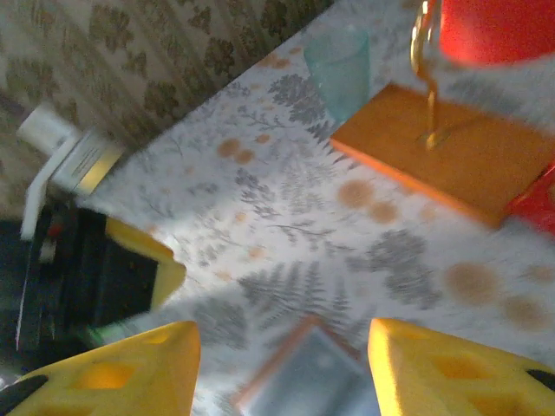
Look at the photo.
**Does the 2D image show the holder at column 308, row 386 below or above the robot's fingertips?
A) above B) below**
B

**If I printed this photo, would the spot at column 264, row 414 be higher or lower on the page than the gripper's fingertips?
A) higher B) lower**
B

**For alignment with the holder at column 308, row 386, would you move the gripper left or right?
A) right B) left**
A

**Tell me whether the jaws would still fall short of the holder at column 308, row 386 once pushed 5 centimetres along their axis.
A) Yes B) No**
A

